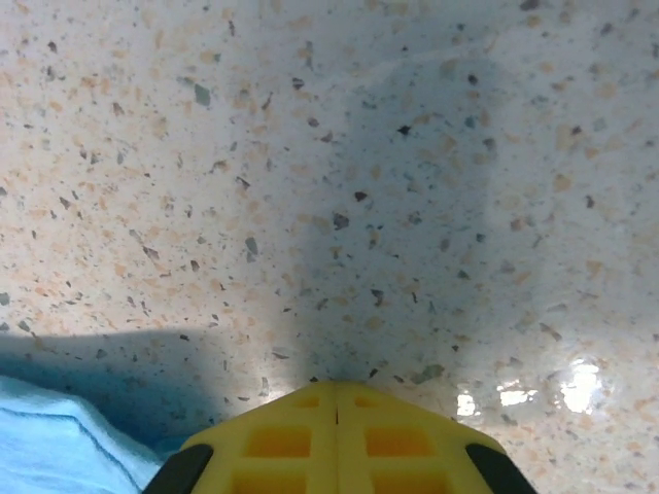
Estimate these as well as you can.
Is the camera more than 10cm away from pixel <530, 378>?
nope
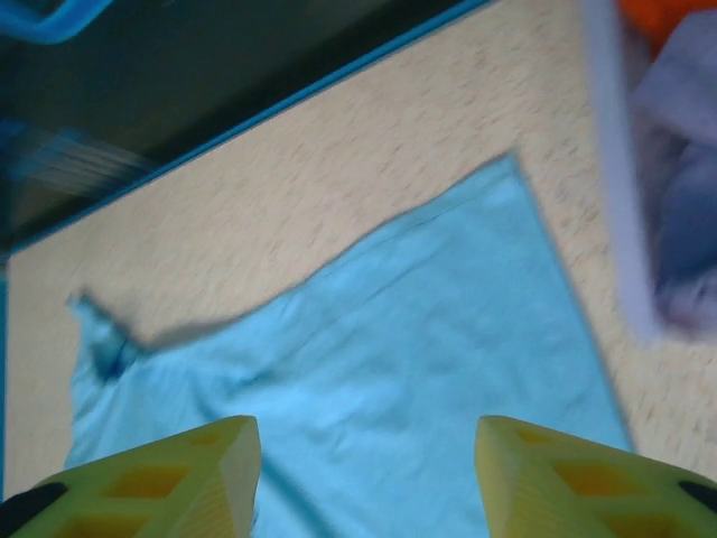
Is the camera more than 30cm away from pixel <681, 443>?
nope
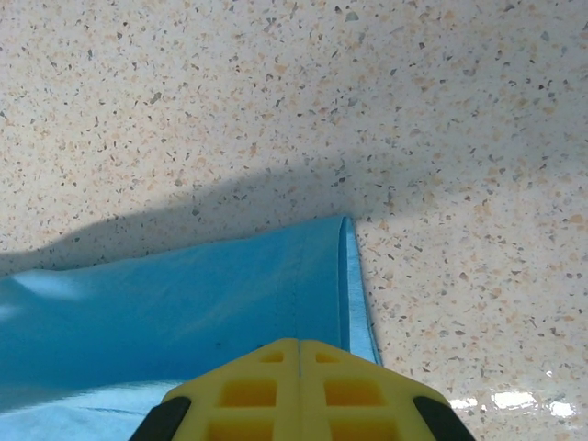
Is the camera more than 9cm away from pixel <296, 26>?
yep
